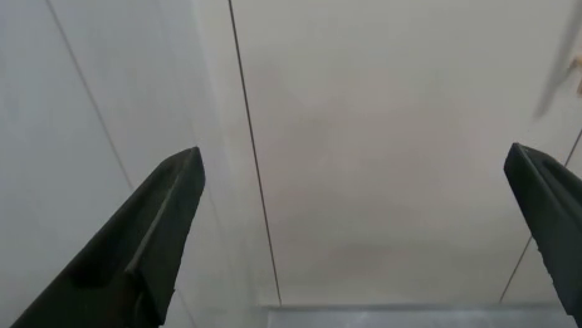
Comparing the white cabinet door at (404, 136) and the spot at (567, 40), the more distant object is the white cabinet door at (404, 136).
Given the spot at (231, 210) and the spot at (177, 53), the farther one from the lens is the spot at (231, 210).
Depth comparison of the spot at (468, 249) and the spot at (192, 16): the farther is the spot at (468, 249).
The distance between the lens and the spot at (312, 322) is 78.0 cm.
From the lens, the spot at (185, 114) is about 41.5 cm away.
